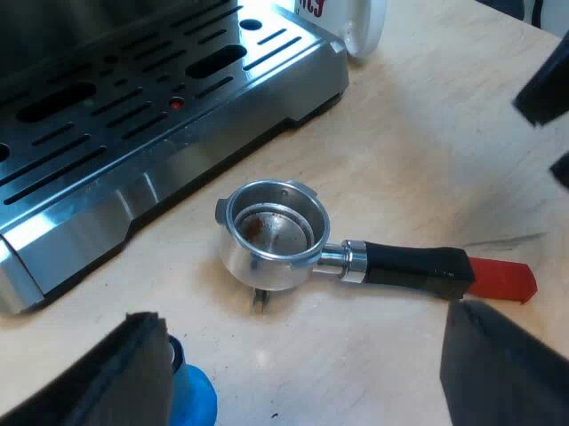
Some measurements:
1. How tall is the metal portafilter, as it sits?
0.069 m.
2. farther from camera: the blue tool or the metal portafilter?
The metal portafilter.
